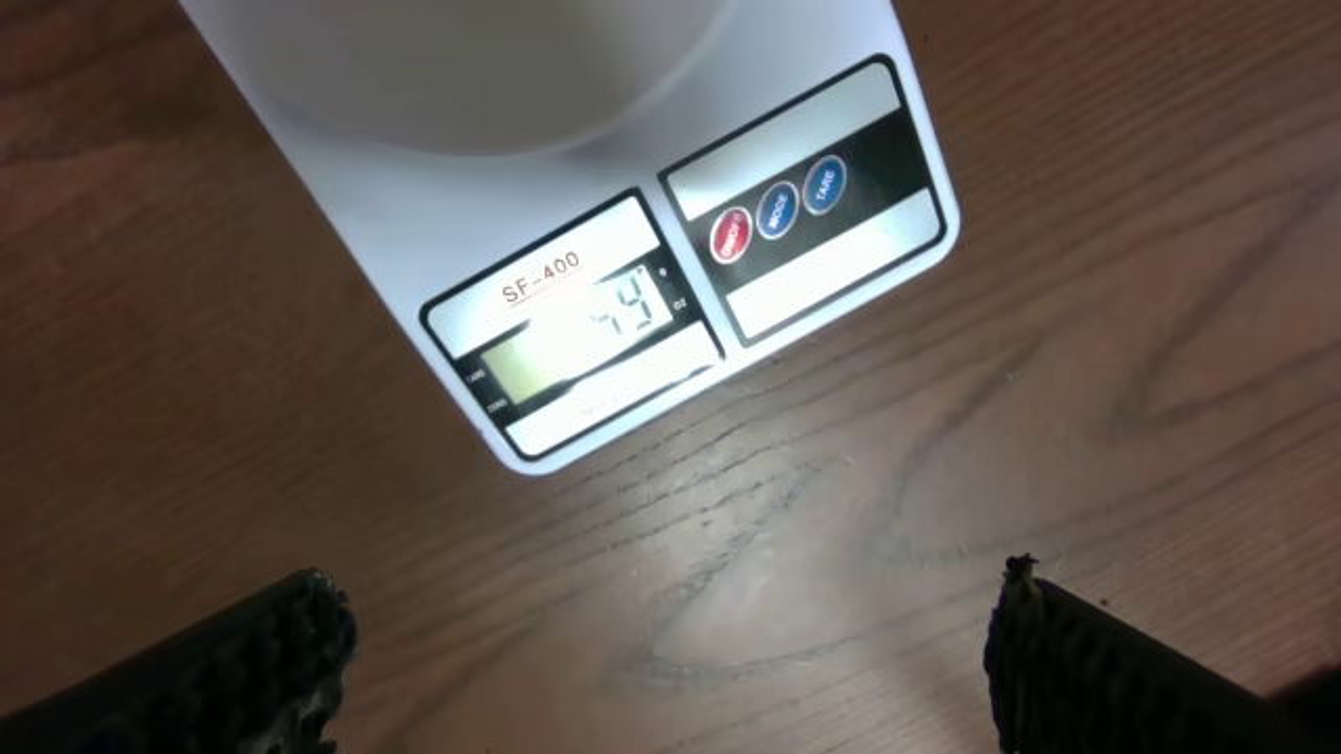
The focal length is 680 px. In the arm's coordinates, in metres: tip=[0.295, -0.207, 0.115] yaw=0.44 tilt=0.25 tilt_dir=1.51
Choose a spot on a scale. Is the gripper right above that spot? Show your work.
Scale: at (598, 269)
Spot straight below the gripper: (627, 405)
Error right in the image ≈ -0.008 m
Error up in the image ≈ 0.040 m
Image right, in the arm's axes = (cos(yaw), sin(yaw)) = (cos(0.44), sin(0.44)) = (0.905, 0.426)
Image up, in the arm's axes = (-sin(yaw), cos(yaw)) = (-0.426, 0.905)
Move = error right × image right + error up × image up = -0.008 × (0.905, 0.426) + 0.040 × (-0.426, 0.905) = (-0.024, 0.033) m
Target = tip + move = (0.295, -0.207) + (-0.024, 0.033) = (0.271, -0.174) m
Length of the move = √((-0.024)² + 0.033²) = 0.041 m
Lined up (within 0.02 m)? 0.041 ≥ 0.02, so no
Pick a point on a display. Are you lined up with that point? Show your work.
Display: at (594, 325)
Spot straight below the gripper: (627, 405)
Error right in the image ≈ -0.010 m
Error up in the image ≈ 0.024 m
Image right, in the arm's axes = (cos(yaw), sin(yaw)) = (cos(0.44), sin(0.44)) = (0.905, 0.426)
Image up, in the arm's axes = (-sin(yaw), cos(yaw)) = (-0.426, 0.905)
Move = error right × image right + error up × image up = -0.010 × (0.905, 0.426) + 0.024 × (-0.426, 0.905) = (-0.019, 0.017) m
Target = tip + move = (0.295, -0.207) + (-0.019, 0.017) = (0.276, -0.190) m
Length of the move = √((-0.019)² + 0.017²) = 0.025 m
Lined up (within 0.02 m)? 0.025 ≥ 0.02, so no
